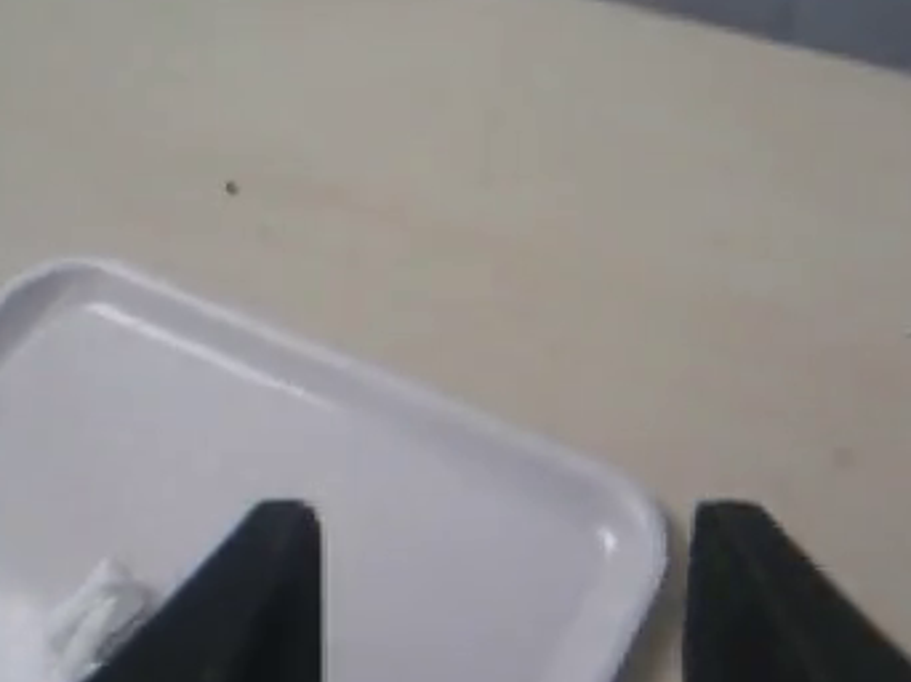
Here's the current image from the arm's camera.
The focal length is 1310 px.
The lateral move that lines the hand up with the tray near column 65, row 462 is 14.3 cm left.
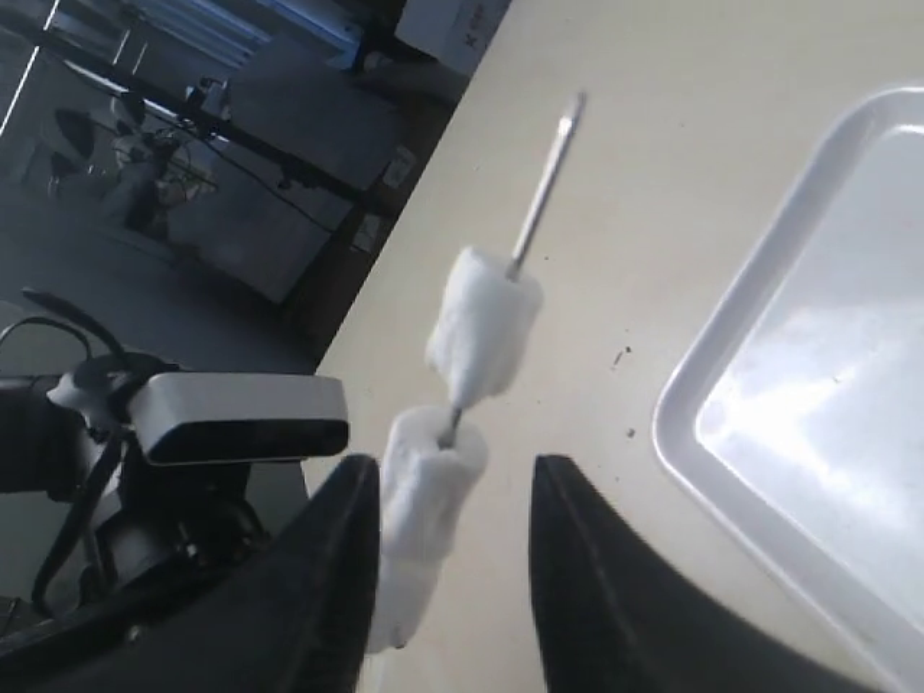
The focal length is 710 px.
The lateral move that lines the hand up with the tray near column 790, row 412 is 13.4 cm right.
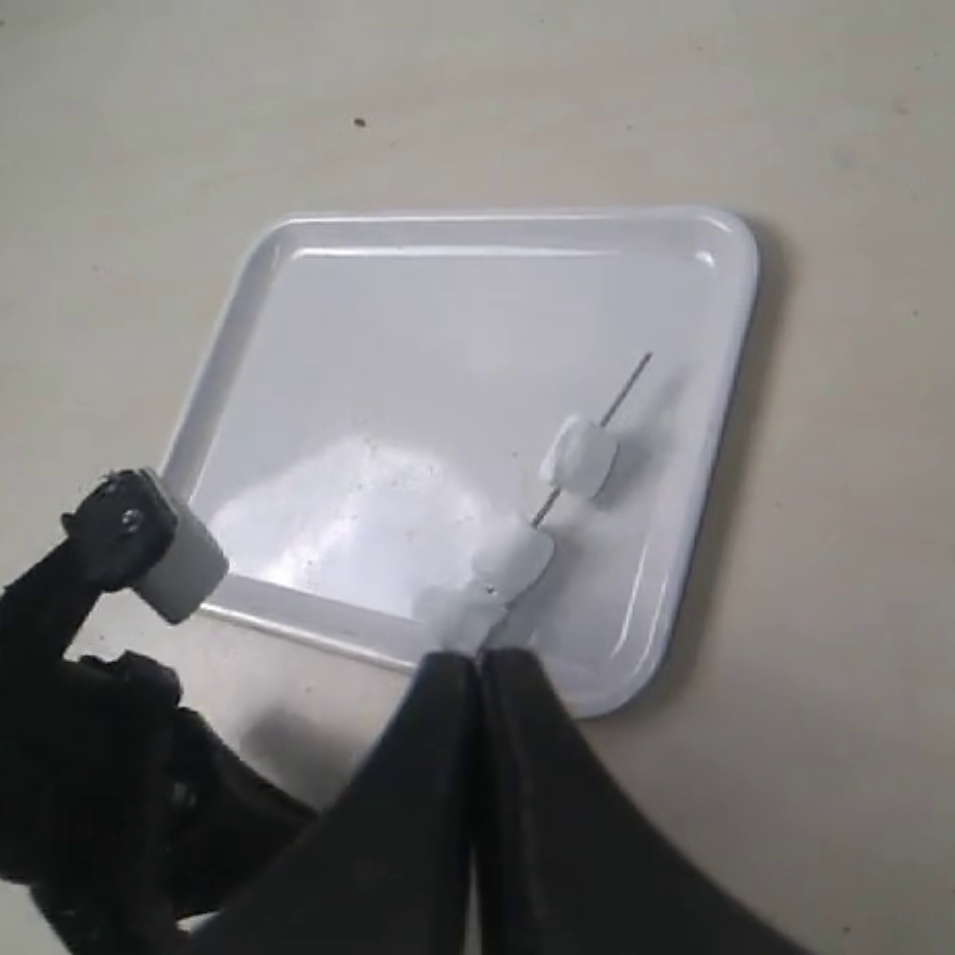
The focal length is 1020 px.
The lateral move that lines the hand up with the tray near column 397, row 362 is 3.3 cm left.
